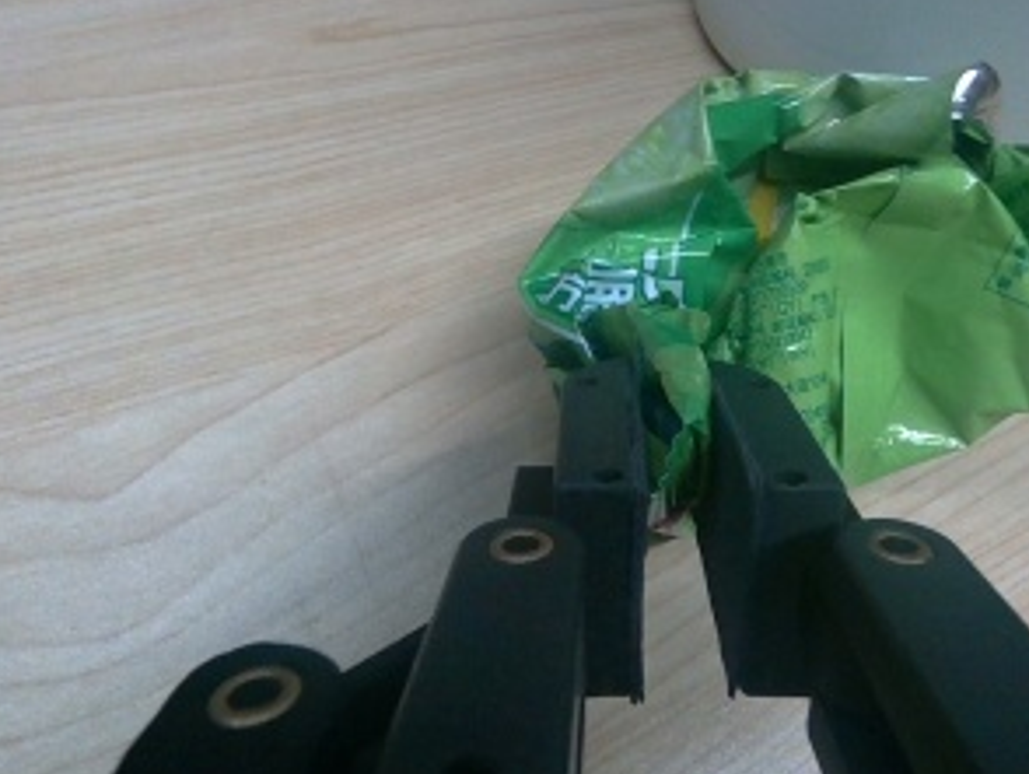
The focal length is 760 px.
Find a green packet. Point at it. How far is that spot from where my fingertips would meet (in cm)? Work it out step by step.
Where the fingertips would meet: pixel (659, 453), depth ≈ 11.4 cm
Green packet: pixel (813, 236), depth ≈ 11.1 cm
Forward = object depth − fingertip depth = 11.1 − 11.4 = -0.3 cm
Right of the fingertips ≈ 2.2 cm
Down from the fingertips ≈ -3.2 cm
Distance = √(forward² + right² + down²) = √((-0.3)² + 2.2² + (-3.2)²) = 3.9 cm
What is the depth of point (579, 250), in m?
0.112
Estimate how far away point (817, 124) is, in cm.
12.7
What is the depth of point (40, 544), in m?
0.127
